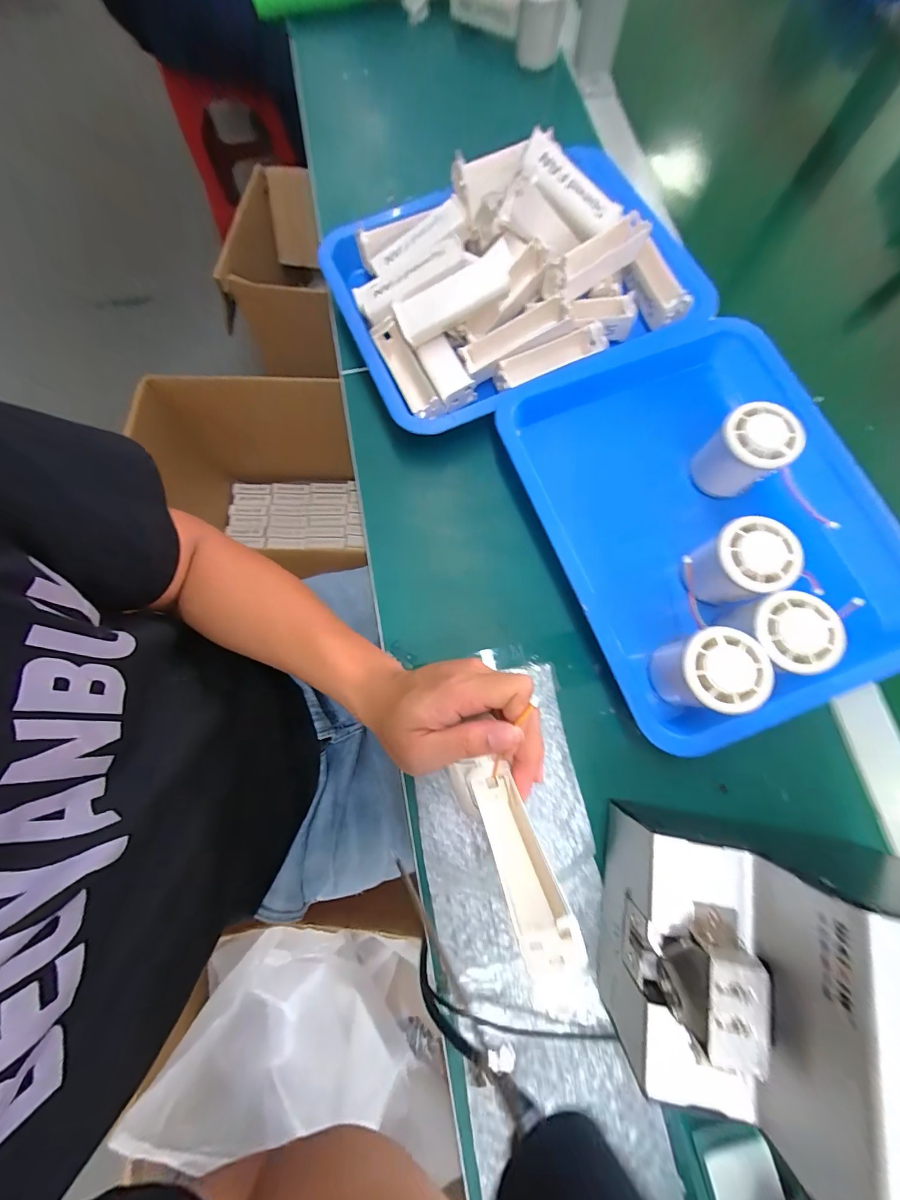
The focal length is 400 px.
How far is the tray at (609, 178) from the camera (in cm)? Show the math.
Endpoints: (354, 345), (665, 225)
Actual size ~ 31.8 cm
Apparent size = sqrt((665 - 354)**2 + (345 - 225)**2) = 333 px
Distance from the camera = focal length * actual size / apparent size = 400 * 31.8 / 333 = 38.2 cm
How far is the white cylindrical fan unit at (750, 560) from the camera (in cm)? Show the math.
Endpoints: (683, 560), (804, 560)
Actual size ~ 9.5 cm
Apparent size = 804 - 683 = 121 px
Distance from the camera = focal length * actual size / apparent size = 400 * 9.5 / 121 = 31.4 cm
